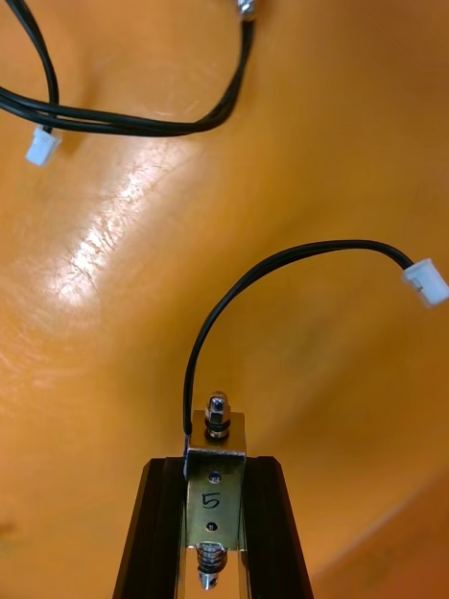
Query: How far would I have to move to get from the point at (x=124, y=132) to the white connector at (x=428, y=281) in a straight line? Reply in plain English.
Result: Best guess: 3.3 inches.
Query: Now find how far the point at (x=219, y=323) is from the point at (x=149, y=17). Reply in plain English.
Result: About 3.1 inches.
Query: Depth to the white connector at (x=428, y=281), please. Reply in plain English.
Result: I'd estimate 4.0 inches.
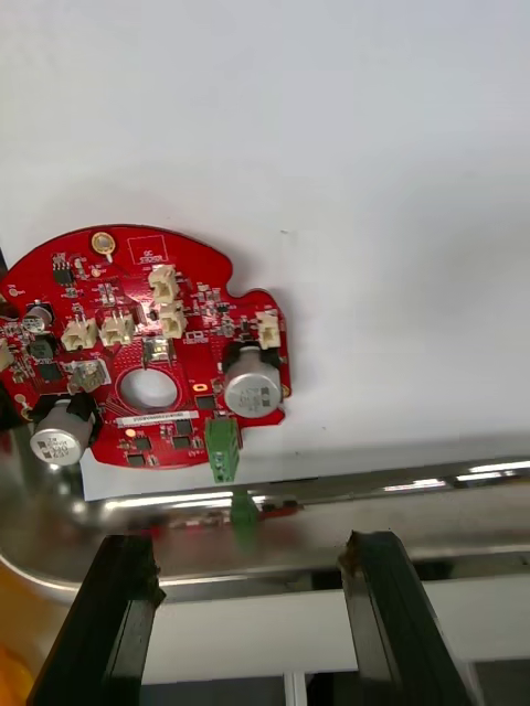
Query: How far would I have to move to get from the point at (x=379, y=322) to the circuit board at (x=148, y=353) in a straight line? Reply in plain English.
Result: Best guess: 2.9 inches.
Query: Now find how far the point at (x=487, y=482) is from the point at (x=254, y=205). Reply in plain English.
Result: About 4.9 inches.
Query: Depth to the point at (x=379, y=322), please. Reply in plain English.
Result: I'd estimate 5.4 inches.
